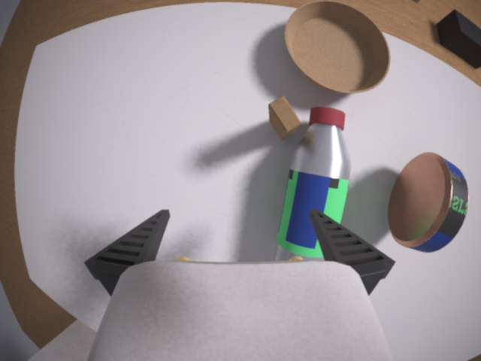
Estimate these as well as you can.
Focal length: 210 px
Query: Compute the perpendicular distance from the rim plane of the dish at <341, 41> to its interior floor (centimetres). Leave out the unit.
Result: 2
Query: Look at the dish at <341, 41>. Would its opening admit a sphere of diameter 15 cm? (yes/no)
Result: no
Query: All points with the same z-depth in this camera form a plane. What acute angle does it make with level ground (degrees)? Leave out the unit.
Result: 10
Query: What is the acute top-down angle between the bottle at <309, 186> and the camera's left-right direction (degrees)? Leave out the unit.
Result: 82
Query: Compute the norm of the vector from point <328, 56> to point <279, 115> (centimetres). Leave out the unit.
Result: 11
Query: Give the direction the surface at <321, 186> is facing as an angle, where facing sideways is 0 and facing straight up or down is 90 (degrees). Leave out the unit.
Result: 83
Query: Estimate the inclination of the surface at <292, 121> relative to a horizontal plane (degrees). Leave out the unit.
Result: 1
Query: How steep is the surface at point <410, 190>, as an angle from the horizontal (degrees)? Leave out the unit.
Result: 90
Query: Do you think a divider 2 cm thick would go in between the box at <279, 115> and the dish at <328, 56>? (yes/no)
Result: yes
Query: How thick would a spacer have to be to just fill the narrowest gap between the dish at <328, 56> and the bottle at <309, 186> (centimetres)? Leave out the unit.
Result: 2
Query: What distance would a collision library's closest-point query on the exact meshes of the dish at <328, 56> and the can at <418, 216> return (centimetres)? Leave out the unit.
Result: 7
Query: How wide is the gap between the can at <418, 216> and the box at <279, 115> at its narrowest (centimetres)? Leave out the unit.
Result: 12
